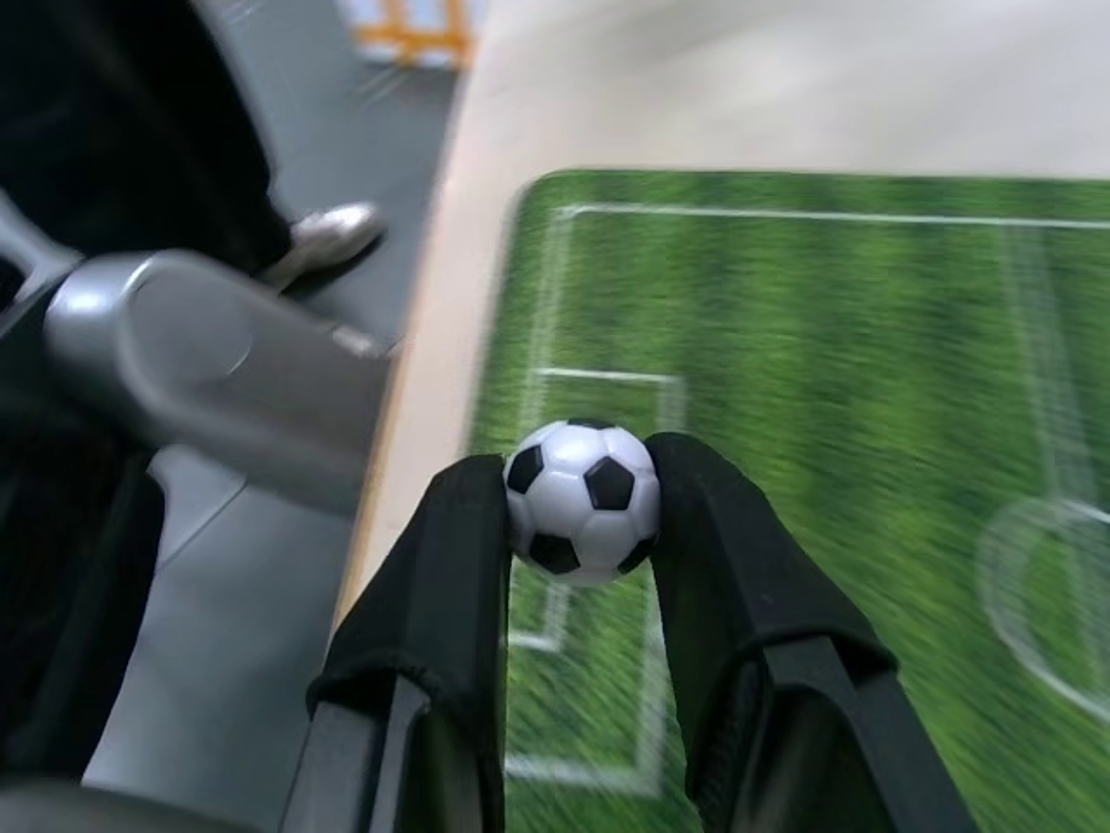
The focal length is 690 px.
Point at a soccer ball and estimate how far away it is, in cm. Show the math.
Position in the image: (585, 497)
Edge pixels: (582, 424), (582, 583)
Size in pixels = 583 - 424 = 159 px
Physical size: about 2.0 cm
Depth = focal length * physical size / size in pixels = 690 * 2.0 / 159 = 8.7 cm
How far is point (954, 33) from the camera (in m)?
0.18
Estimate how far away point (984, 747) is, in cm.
10.9
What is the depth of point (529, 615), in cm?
12.7
